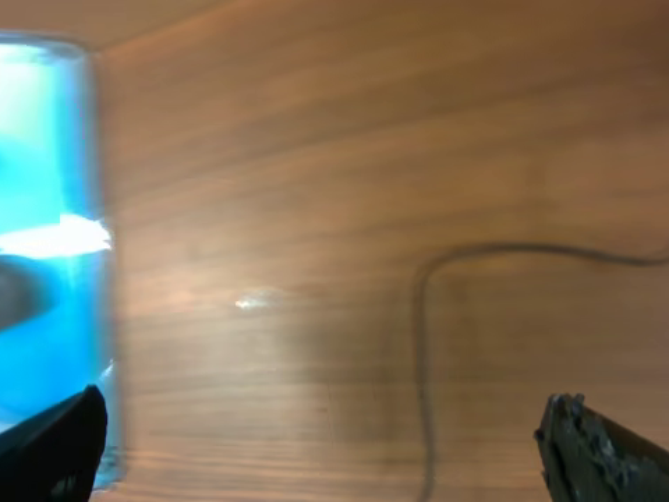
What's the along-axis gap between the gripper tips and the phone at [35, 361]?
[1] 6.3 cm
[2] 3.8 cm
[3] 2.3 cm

[2]

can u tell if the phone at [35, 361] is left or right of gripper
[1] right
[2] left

[2]

